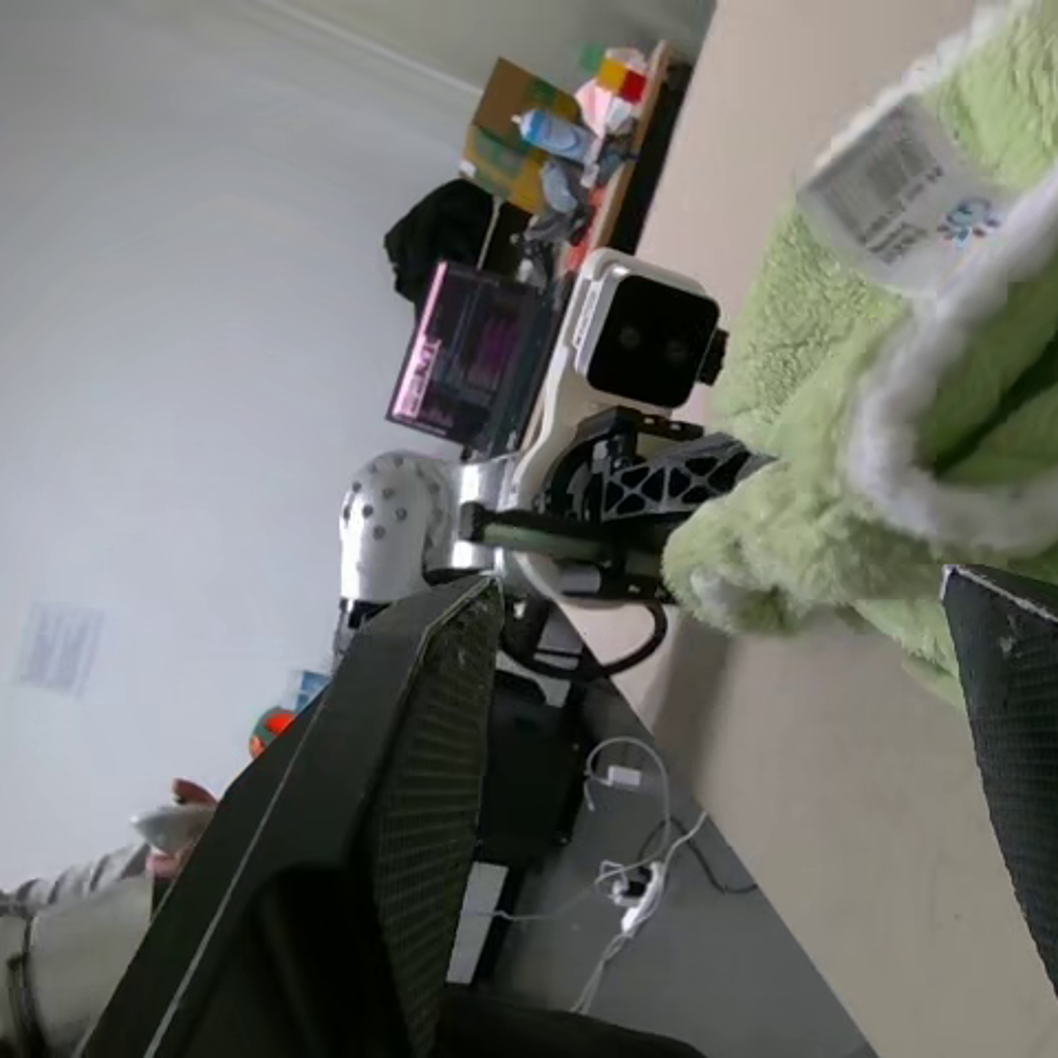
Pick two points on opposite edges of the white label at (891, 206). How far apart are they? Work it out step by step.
Actual size ~ 3.0 cm
Endpoints: (842, 256), (955, 144)
Size in pixels = sqrt((955 - 842)**2 + (256 - 144)**2) = 159 px
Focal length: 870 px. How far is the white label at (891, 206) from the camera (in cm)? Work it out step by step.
Distance from the camera = focal length * actual size / size in pixels = 870 * 3.0 / 159 = 16.4 cm
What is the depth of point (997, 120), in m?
0.159
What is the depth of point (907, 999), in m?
0.193
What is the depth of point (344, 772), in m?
0.062
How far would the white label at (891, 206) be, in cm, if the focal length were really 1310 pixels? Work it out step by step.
Distance from the camera = focal length * actual size / size in pixels = 1310 * 3.0 / 159 = 24.7 cm
